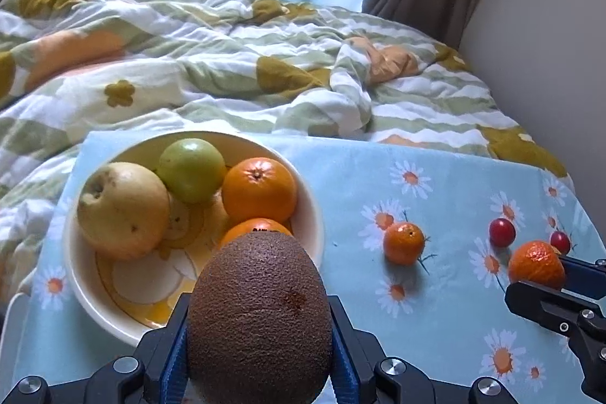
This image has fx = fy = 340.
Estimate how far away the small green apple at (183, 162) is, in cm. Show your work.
Physical size ≈ 5.3 cm
Edges: (164, 148), (217, 188)
Size in pixels = √((217 - 164)² + (188 - 148)²) = 66 px
Distance = focal length · physical size / size in pixels = 340 · 5.3 / 66 = 27.3 cm
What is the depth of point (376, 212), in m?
0.309
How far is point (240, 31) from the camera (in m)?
0.901
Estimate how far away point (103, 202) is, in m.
0.206
